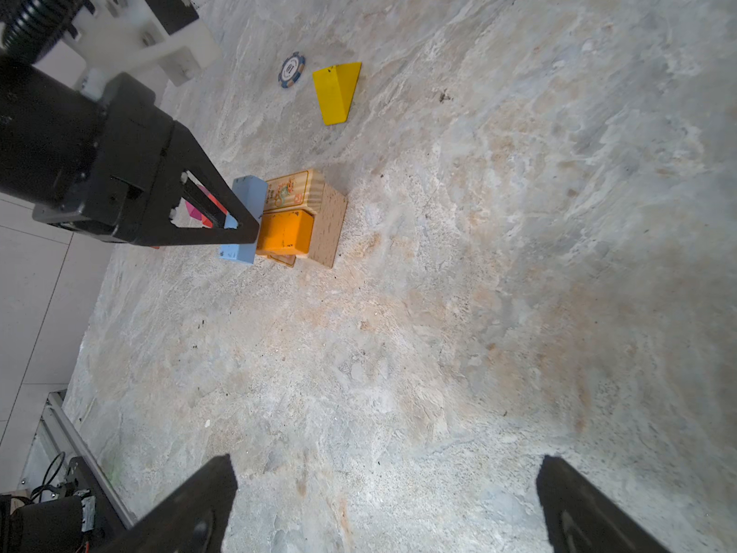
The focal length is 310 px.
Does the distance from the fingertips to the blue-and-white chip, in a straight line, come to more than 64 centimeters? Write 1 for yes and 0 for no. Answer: 0
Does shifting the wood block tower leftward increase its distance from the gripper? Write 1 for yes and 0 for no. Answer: 1
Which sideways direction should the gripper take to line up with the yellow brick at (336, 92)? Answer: left
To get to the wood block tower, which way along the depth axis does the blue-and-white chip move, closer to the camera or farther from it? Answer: closer
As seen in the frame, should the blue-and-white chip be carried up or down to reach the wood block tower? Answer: down
